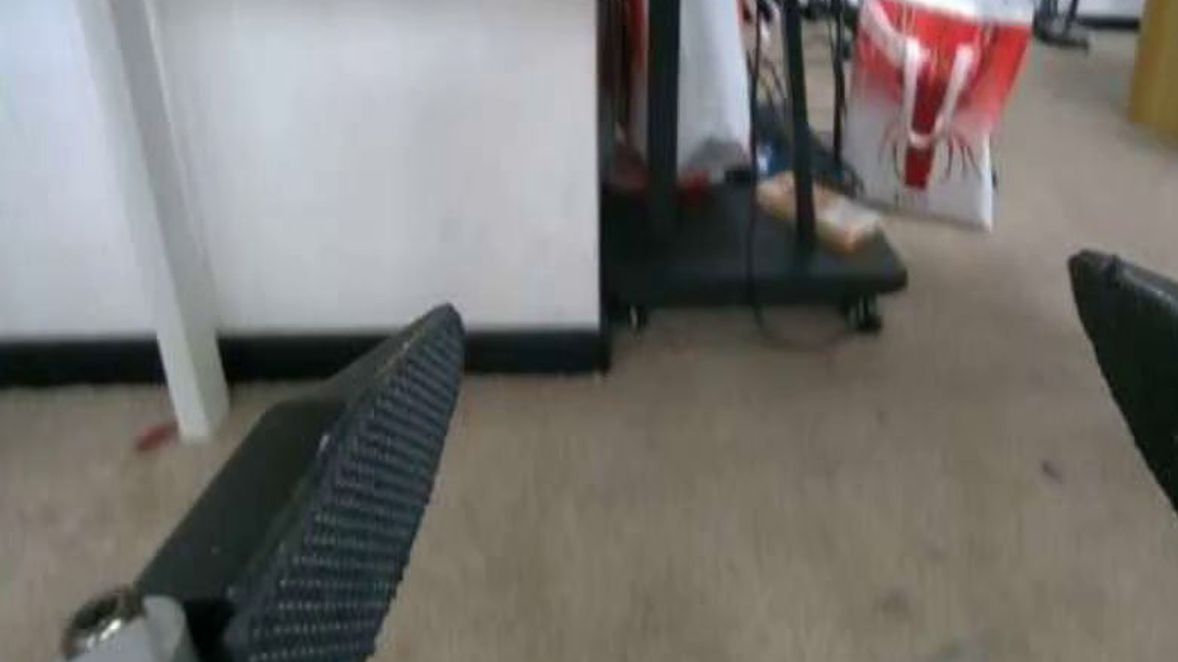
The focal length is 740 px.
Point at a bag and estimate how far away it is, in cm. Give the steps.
Pixel: (934, 74)
Edges: (851, 88), (998, 117)
Span in pixels = √((998 − 851)² + (117 − 88)²) = 150 px
Physical span ≈ 25.6 cm
Depth = focal length × physical span / span in pixels = 740 × 25.6 / 150 = 126.3 cm
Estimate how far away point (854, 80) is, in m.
1.361
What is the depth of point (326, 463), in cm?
7.9
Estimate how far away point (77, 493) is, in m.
0.718
